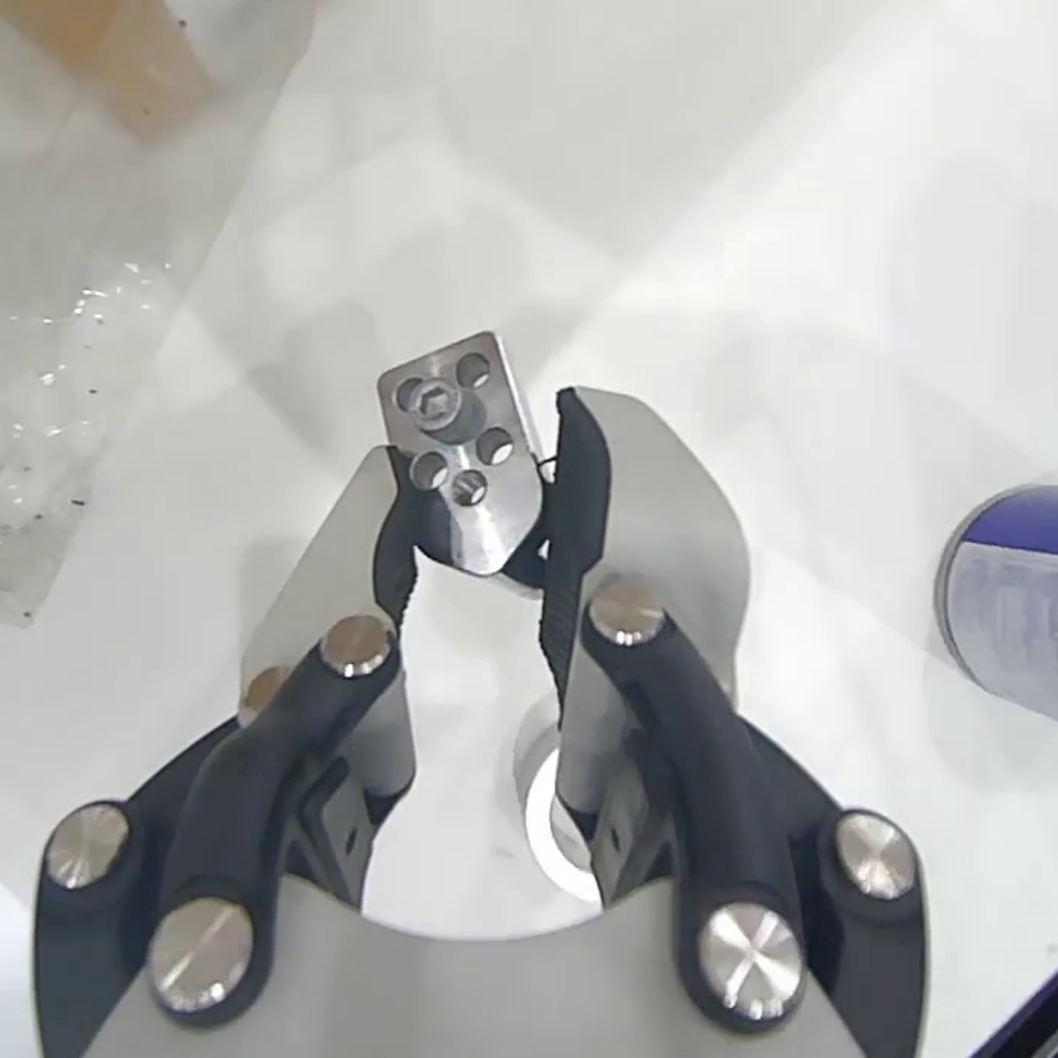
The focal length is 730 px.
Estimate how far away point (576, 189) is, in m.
0.21
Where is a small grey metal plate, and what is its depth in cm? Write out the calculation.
Position in the image: (452, 409)
Opposite edges: (434, 351), (502, 566)
Span in the image = √((502 - 434)² + (566 - 351)²) = 225 px
Physical span ≈ 3.8 cm
Depth = focal length × physical span / span in the image = 730 × 3.8 / 225 = 12.3 cm
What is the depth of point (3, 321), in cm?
20.5
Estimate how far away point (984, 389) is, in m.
0.21
